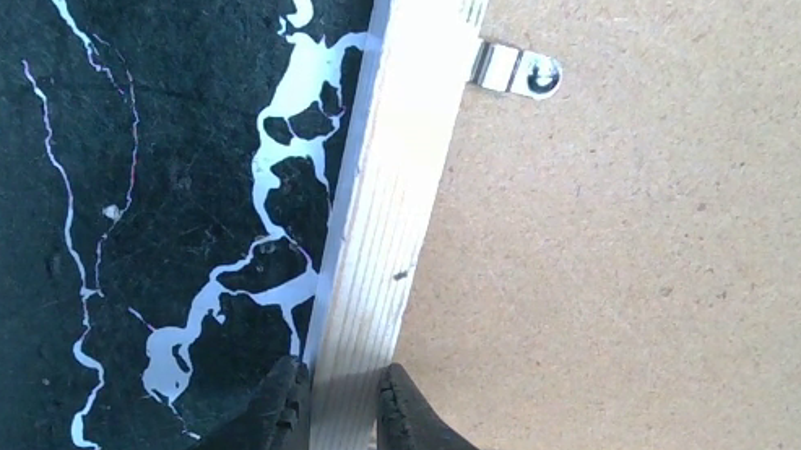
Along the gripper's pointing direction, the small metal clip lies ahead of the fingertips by 33 mm.
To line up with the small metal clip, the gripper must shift right.
